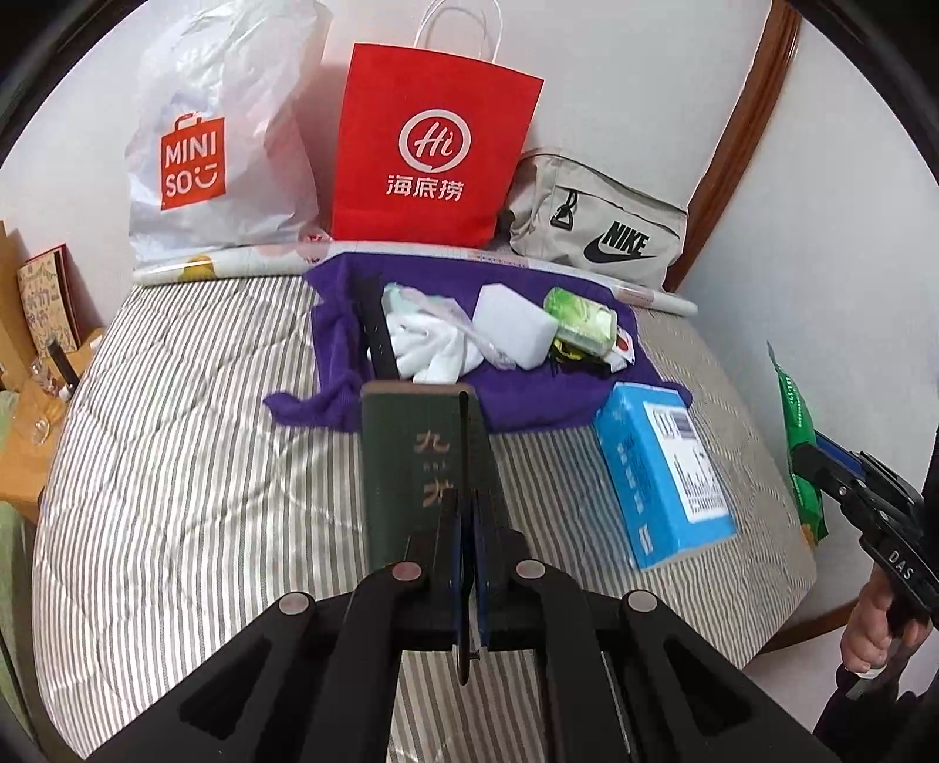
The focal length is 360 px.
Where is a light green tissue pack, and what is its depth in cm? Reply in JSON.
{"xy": [588, 324], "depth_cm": 32.8}
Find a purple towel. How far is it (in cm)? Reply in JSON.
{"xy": [516, 401], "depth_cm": 28.2}
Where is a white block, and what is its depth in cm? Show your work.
Location: (506, 318)
Opposite edges: (479, 297), (548, 351)
Apparent size = √((548 - 479)² + (351 - 297)²) = 88 px
Real size ≈ 8.5 cm
Distance from the camera = focal length · real size / apparent size = 360 · 8.5 / 88 = 34.8 cm
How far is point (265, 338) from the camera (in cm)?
30.1
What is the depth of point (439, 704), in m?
0.165
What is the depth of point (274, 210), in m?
0.318
